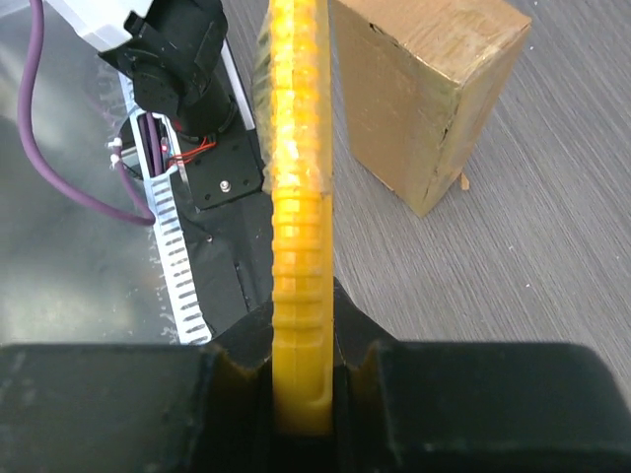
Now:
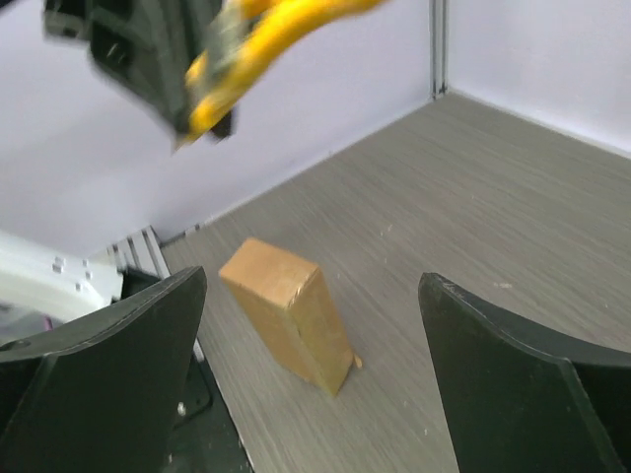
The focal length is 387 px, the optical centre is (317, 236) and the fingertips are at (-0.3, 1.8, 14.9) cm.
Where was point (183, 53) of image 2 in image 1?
out of view
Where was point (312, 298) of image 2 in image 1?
[490, 78]
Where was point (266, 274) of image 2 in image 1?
[428, 14]
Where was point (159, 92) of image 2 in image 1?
out of view
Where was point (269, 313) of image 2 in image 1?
[402, 87]
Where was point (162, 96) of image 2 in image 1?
out of view
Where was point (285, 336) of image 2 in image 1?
[404, 130]
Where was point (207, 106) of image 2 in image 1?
out of view
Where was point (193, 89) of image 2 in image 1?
out of view
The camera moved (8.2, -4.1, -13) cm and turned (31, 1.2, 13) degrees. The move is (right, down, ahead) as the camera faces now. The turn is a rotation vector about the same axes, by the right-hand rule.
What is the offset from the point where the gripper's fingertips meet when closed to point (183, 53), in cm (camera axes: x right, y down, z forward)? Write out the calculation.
Same point in image 1: out of view, so can't triangulate
Depth ≈ 13.9 cm
Right of the camera = (x − centre x) × depth ÷ focal length = (183 − 317) × 13.9 ÷ 387 = -4.8 cm
Down from the camera = (y − centre y) × depth ÷ focal length = (53 − 236) × 13.9 ÷ 387 = -6.6 cm
Offset = (right, down, depth) − fingertips = (-4.8, -6.6, 13.9) − (-0.3, 1.8, 14.9) = (-4.5, -8.4, -1.0) cm
Would closing now pinch that exact spot? no
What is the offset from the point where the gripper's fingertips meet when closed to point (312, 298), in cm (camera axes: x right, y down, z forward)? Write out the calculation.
Same point in image 1: (490, 78)
Lens distortion: small
Corrected for the turn = (490, 78) rotated by (-31, -1.2, -13) degrees = (453, 264)
Disparity in x = 453 − 312 = 141 px
Pixels from centre = 453 − 317 = 136 px
Depth = (focal length × move right − pixels from centre × move ahead) ÷ disparity = (387 × 8.2 − 136 × (-13)) ÷ 141 = (3173.4 − (-1768)) ÷ 141 = 4941.4 ÷ 141 = 35.0 cm
Right of the camera = (x − centre x) × depth ÷ focal length = (312 − 317) × 35.0 ÷ 387 = -0.5 cm
Down from the camera = (y − centre y) × depth ÷ focal length = (298 − 236) × 35.0 ÷ 387 = 5.6 cm
Offset = (right, down, depth) − fingertips = (-0.5, 5.6, 35.0) − (-0.3, 1.8, 14.9) = (-0.2, 3.8, 20.1) cm
Would closing now pinch that exact spot? no
